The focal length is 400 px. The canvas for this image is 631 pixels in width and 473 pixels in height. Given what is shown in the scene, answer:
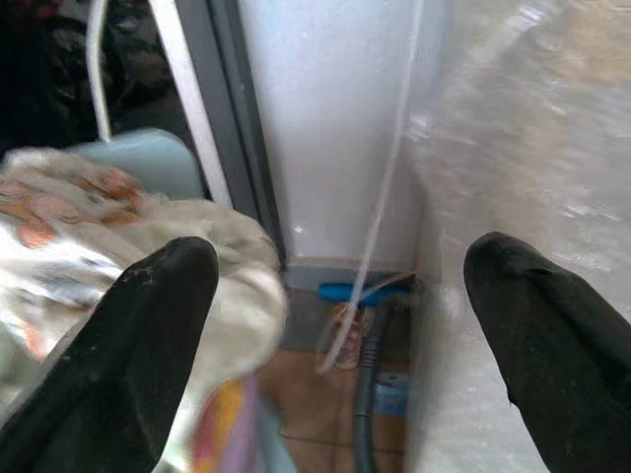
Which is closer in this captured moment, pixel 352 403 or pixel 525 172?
pixel 525 172

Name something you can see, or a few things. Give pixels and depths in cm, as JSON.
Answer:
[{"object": "hose", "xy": [369, 394], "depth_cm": 82.4}]

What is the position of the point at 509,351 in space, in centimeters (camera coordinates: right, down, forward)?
(3.9, 2.4, 8.3)

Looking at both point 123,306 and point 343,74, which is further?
point 343,74

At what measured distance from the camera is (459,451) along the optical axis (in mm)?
293

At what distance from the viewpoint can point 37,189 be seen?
25.9 centimetres

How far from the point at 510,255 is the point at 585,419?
0.035 m

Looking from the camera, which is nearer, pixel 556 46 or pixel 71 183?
pixel 556 46

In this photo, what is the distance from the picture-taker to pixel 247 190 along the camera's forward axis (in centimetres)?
86.6

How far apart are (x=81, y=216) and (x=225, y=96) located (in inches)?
21.51

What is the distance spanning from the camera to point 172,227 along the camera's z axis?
0.855 feet

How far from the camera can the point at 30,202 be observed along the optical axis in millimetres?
225

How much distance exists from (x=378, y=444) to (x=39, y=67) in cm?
113.6

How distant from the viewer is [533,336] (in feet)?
0.239

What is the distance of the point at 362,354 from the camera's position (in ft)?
2.912

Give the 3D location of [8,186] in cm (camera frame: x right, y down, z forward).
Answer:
(-19.1, -3.0, 24.2)

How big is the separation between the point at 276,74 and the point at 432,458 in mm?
655

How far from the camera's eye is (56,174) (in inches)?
12.49
